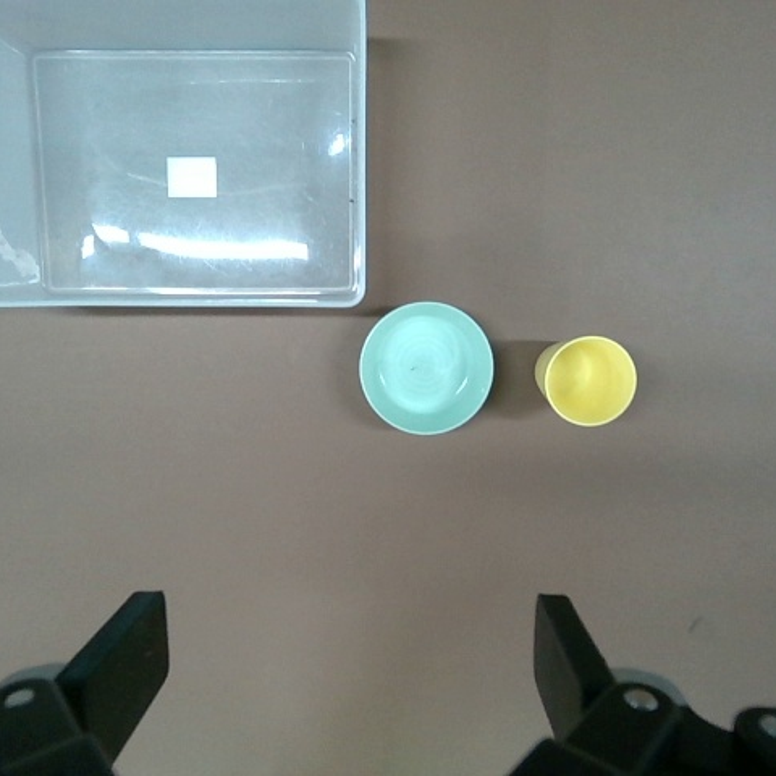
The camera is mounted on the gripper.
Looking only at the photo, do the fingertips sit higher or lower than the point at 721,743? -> In the photo, the fingertips appear higher than the point at 721,743.
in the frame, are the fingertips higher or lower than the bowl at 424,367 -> The fingertips are lower in the frame.
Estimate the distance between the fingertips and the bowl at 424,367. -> I'd put it at 45 centimeters.
